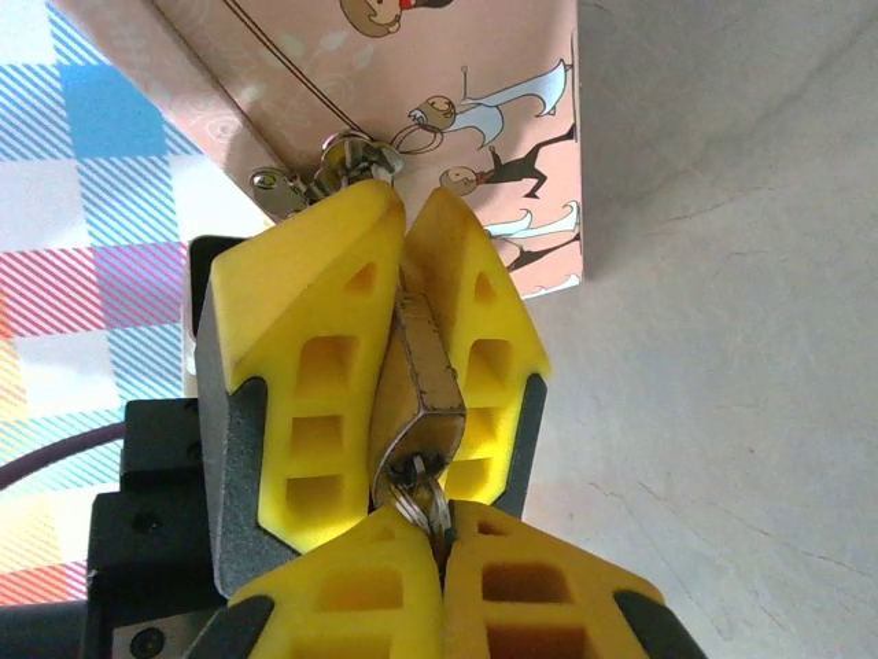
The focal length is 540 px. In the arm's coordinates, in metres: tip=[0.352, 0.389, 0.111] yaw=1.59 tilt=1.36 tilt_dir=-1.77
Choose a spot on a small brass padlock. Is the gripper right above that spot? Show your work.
Small brass padlock: at (414, 360)
Spot straight below the gripper: (441, 534)
Gap right in the picture ~ -0.001 m
Gap up in the picture ~ 0.031 m
Picture right, in the arm's axes = (cos(yaw), sin(yaw)) = (cos(1.59), sin(1.59)) = (-0.019, 1.000)
Picture up, in the arm's axes = (-sin(yaw), cos(yaw)) = (-1.000, -0.019)
Move = gap right * picture right + gap up * picture up = -0.001 * (-0.019, 1.000) + 0.031 * (-1.000, -0.019) = (-0.031, -0.002) m
Goal = tip + move = (0.352, 0.389) + (-0.031, -0.002) = (0.321, 0.387) m
Length of the move = sqrt((-0.031)**2 + (-0.002)**2) = 0.031 m
Lined up (within 0.02 m)? 0.031 >= 0.02, so no
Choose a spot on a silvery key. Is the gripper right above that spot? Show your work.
Silvery key: at (436, 499)
Spot straight below the gripper: (441, 534)
Gap right in the picture ~ 0.006 m
Gap up in the picture ~ 0.011 m
Picture right, in the arm's axes = (cos(yaw), sin(yaw)) = (cos(1.59), sin(1.59)) = (-0.019, 1.000)
Picture up, in the arm's axes = (-sin(yaw), cos(yaw)) = (-1.000, -0.019)
Move = gap right * picture right + gap up * picture up = 0.006 * (-0.019, 1.000) + 0.011 * (-1.000, -0.019) = (-0.011, 0.006) m
Goal = tip + move = (0.352, 0.389) + (-0.011, 0.006) = (0.341, 0.395) m
Length of the move = sqrt((-0.011)**2 + 0.006**2) = 0.013 m
Lined up (within 0.02 m)? 0.013 < 0.02, so yes
